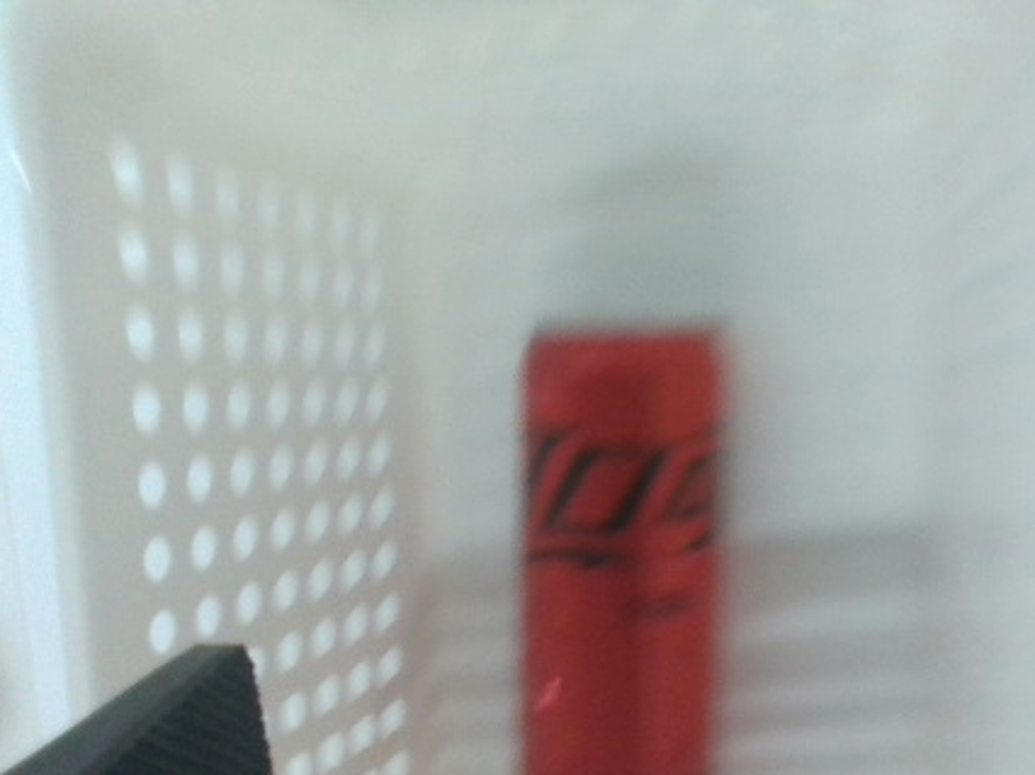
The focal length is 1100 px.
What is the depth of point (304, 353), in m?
0.271
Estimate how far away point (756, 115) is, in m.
0.308
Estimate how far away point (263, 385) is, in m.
0.256
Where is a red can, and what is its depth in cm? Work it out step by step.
Pixel: (623, 557)
Endpoints: (526, 601), (716, 603)
Span in the image = sqrt((716 - 526)**2 + (603 - 601)**2) = 190 px
Actual span ~ 4.5 cm
Depth = focal length * actual span / span in the image = 1100 * 4.5 / 190 = 26.1 cm
